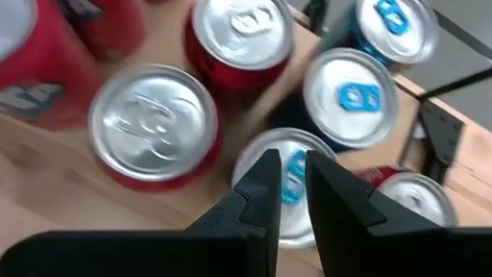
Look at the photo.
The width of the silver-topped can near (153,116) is 0.06 m.
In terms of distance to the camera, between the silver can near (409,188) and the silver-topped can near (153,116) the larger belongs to the silver can.
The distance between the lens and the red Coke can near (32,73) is 0.15 m.
